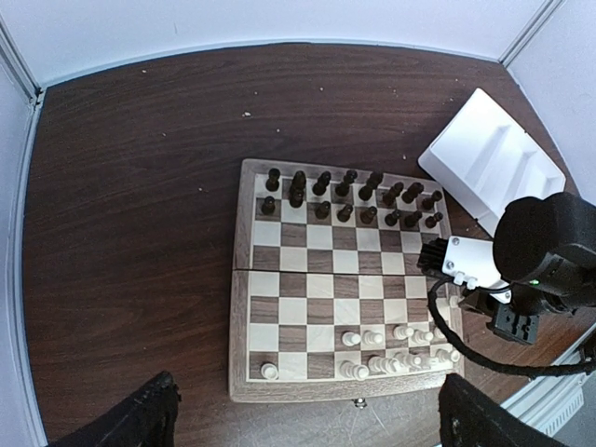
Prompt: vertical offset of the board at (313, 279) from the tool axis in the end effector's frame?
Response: Down: 11 centimetres.

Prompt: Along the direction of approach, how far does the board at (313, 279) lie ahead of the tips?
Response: Approx. 23 centimetres.

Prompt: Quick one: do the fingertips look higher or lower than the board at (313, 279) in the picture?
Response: Lower.

